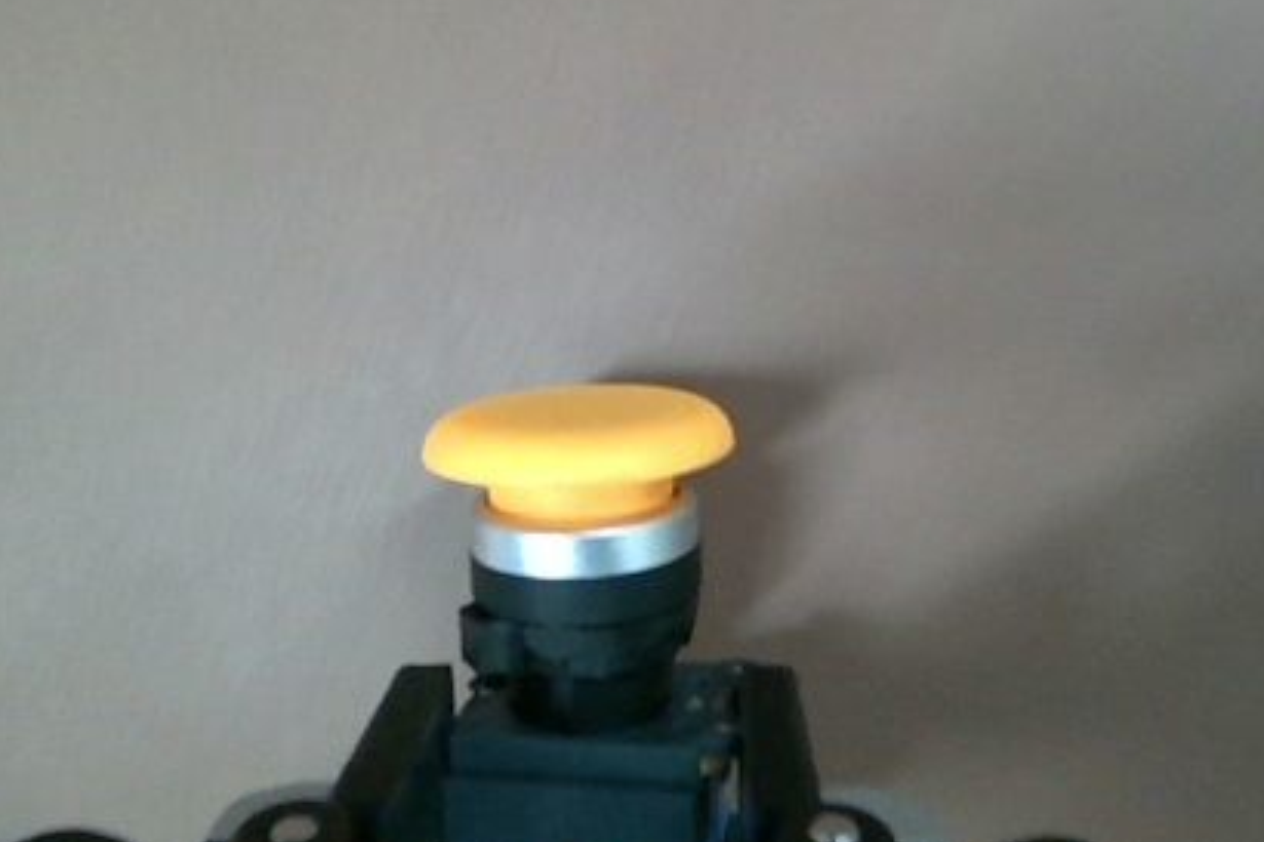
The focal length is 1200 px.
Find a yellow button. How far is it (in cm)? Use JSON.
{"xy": [593, 451], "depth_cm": 13.9}
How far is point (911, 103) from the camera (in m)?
0.181
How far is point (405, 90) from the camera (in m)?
0.195
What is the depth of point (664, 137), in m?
0.188
